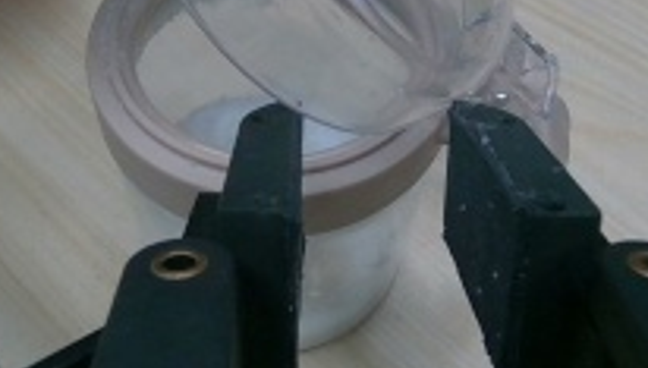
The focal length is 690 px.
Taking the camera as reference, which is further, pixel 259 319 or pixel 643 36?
pixel 643 36

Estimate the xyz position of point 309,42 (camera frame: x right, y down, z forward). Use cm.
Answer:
(-0.2, -2.5, 11.8)

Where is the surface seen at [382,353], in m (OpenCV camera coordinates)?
(0.017, 0.049, 0.205)

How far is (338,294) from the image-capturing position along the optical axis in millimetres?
175

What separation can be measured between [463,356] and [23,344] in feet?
0.417

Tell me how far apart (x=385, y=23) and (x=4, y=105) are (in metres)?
0.177

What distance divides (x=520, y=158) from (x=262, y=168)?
0.105ft

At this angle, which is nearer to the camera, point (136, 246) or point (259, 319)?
point (259, 319)

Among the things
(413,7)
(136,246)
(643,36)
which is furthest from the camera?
(643,36)

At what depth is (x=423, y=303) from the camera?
0.213m

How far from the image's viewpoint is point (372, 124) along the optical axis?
0.404 feet

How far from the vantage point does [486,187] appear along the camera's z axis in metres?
0.086

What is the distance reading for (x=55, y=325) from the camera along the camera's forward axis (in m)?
0.203

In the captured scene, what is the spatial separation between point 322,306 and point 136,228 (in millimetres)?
74

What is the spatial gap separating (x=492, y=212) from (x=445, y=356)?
0.433 feet

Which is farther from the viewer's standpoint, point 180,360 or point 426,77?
point 426,77

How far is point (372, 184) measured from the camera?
123mm

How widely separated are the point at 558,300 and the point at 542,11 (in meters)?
0.232

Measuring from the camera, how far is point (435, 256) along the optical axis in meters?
0.221

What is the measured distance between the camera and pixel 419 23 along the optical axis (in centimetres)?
12.2

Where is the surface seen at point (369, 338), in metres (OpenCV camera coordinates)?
(0.013, 0.045, 0.207)

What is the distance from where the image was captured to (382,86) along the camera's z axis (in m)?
0.123

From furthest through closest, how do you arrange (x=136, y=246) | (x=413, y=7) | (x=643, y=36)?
(x=643, y=36)
(x=136, y=246)
(x=413, y=7)
